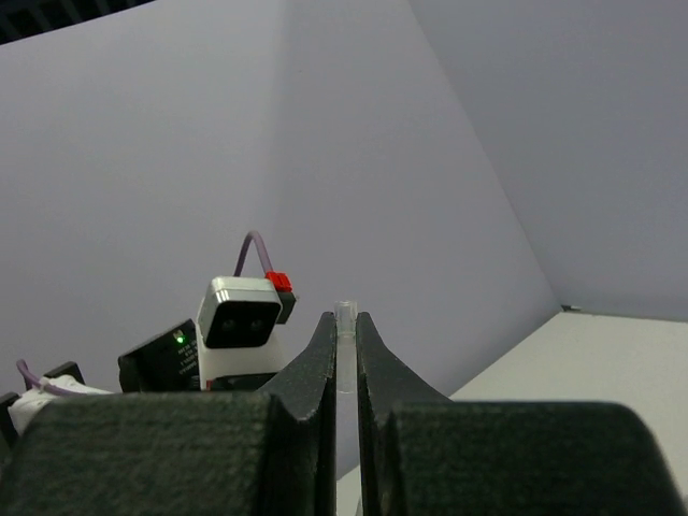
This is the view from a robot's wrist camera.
Query: Order the point at (416, 54) and the point at (205, 110) by distance to the camera: which is closest? Reply in plain English.
Result: Pretty sure it's the point at (205, 110).
Query: Is the point at (464, 114) nearer than 40 cm to the camera or not?
Result: Nope
Query: What is the direct line distance between the point at (361, 165) and the point at (416, 54)? In centimeters, please. Reply in plain English.
Result: Roughly 27.8 cm in a straight line.
